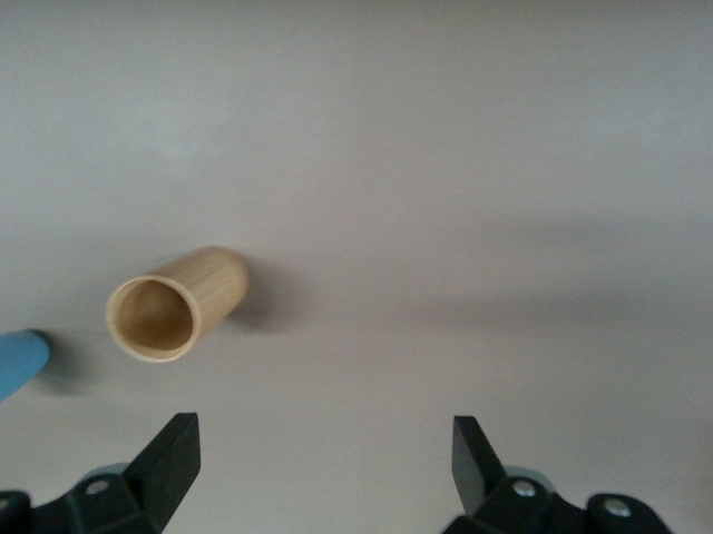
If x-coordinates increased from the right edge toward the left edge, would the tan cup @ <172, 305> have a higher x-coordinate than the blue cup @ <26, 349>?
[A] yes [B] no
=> B
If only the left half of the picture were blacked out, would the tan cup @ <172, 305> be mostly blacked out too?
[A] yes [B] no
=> A
